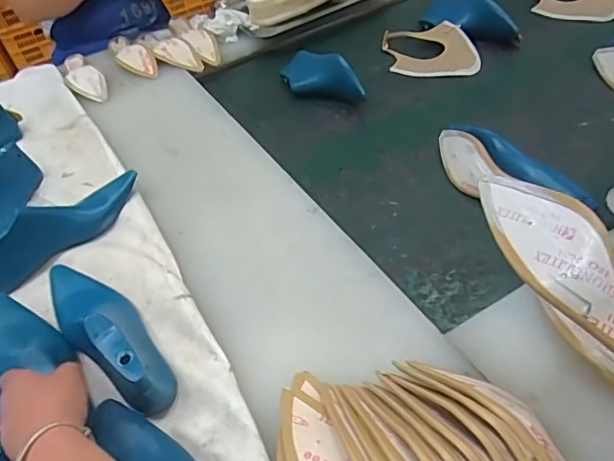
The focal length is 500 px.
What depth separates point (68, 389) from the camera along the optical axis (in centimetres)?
42.5

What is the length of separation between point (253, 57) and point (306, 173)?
0.497 meters

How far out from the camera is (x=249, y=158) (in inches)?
33.41

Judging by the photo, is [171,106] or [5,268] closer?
[5,268]

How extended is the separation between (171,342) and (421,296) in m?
0.322

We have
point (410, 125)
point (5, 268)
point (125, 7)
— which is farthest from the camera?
point (125, 7)

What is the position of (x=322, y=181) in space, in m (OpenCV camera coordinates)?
(0.027, -0.084, 0.846)

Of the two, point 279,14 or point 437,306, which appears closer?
point 437,306

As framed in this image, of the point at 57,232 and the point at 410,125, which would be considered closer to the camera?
the point at 57,232

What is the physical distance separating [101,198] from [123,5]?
903 millimetres

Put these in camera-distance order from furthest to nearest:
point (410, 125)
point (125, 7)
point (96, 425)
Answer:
point (125, 7) > point (410, 125) > point (96, 425)

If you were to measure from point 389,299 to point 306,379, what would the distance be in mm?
145

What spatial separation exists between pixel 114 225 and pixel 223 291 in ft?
0.779

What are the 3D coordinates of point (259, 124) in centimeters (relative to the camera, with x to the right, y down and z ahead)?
(-9.4, -21.1, 99.3)

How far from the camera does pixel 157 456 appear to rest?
47.8cm

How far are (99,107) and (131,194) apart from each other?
0.368 metres

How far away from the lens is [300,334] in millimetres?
583

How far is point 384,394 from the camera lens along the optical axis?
0.477 m

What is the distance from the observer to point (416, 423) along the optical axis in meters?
0.437

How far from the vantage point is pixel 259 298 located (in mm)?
631

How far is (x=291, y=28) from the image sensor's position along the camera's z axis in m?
1.244

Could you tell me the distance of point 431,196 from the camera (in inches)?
31.66

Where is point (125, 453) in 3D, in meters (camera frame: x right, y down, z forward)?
(-0.173, 0.214, 0.476)
